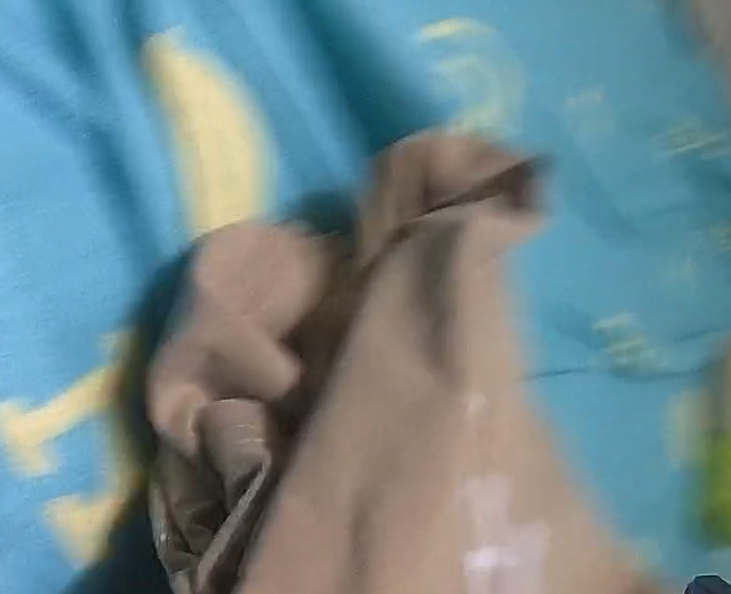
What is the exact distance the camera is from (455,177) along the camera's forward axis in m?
0.21

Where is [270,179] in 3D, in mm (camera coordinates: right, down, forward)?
(-30, -36, 249)

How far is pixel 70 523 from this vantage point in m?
0.17

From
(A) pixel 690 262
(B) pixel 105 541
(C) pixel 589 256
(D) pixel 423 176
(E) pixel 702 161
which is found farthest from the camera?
(E) pixel 702 161

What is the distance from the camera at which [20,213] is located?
179mm

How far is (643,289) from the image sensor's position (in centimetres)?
56.7

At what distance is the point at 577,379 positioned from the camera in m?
0.44

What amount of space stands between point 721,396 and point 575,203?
314 millimetres

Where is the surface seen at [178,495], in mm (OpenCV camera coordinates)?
(-41, 42, 170)

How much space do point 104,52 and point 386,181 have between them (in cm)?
8.5

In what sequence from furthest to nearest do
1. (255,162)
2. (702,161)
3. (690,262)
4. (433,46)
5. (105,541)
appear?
1. (702,161)
2. (690,262)
3. (433,46)
4. (255,162)
5. (105,541)

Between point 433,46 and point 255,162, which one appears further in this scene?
point 433,46

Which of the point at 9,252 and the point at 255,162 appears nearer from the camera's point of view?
the point at 9,252

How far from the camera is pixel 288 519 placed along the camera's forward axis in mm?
148

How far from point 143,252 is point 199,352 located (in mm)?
43

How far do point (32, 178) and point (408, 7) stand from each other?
0.760 feet

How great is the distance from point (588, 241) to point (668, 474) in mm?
197

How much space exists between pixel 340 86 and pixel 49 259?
5.40 inches

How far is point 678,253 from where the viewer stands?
2.209 ft

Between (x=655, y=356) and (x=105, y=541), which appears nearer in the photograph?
(x=105, y=541)

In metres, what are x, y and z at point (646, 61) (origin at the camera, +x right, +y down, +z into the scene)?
(0.261, -0.231, 0.726)

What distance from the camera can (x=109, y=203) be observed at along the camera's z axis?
0.20 metres

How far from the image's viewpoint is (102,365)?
0.19 meters
